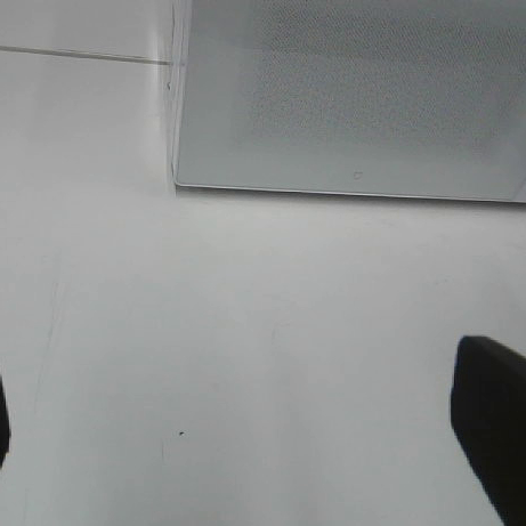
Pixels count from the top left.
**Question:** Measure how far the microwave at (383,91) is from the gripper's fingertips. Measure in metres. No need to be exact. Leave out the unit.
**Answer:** 0.33

